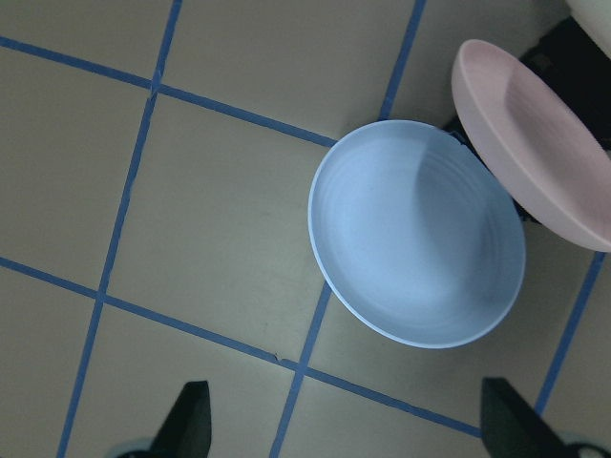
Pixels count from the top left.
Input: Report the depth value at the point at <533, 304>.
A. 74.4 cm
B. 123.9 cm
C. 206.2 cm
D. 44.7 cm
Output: D.
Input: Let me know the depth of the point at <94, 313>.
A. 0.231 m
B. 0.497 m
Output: B.
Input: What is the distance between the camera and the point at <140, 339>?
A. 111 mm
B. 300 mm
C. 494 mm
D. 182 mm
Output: C.
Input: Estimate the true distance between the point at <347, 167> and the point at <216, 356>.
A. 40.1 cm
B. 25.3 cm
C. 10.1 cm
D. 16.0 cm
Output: B.
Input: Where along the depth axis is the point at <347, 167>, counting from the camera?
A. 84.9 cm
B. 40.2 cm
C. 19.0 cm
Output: B.
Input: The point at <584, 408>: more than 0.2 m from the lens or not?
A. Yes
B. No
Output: A.
